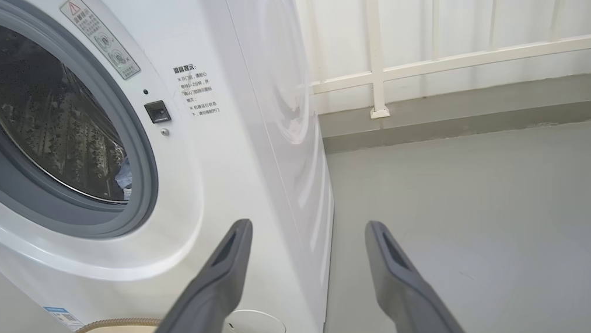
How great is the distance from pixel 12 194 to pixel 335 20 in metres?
0.875

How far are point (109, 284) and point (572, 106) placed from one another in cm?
126.7

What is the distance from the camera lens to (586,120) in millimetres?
871

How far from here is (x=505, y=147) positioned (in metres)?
0.866

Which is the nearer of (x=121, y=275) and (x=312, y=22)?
(x=121, y=275)

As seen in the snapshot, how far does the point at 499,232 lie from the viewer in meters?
0.598

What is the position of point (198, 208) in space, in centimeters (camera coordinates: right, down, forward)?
(-11.6, 5.1, 34.8)

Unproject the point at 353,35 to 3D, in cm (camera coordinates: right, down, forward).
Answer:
(18.5, -41.1, 91.2)

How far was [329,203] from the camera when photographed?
2.270ft

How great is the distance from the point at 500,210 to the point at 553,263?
0.543 ft

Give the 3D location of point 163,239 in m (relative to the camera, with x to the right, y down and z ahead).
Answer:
(-0.186, 0.104, 0.405)

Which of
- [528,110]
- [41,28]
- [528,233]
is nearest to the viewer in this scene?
[41,28]

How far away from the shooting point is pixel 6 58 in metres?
0.436

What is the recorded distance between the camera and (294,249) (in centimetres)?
36.6

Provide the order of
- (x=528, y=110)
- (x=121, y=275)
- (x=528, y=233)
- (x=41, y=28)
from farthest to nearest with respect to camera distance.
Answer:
(x=528, y=110) > (x=528, y=233) > (x=121, y=275) > (x=41, y=28)

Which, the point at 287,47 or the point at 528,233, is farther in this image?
the point at 528,233

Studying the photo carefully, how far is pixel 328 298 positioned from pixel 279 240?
28.5 centimetres

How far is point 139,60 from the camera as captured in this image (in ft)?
0.888

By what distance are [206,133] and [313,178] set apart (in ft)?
0.924

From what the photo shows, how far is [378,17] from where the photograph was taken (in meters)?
0.860

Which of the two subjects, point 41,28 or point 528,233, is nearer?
point 41,28

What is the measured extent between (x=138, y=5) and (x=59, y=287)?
0.520 meters

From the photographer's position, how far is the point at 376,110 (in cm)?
99.2
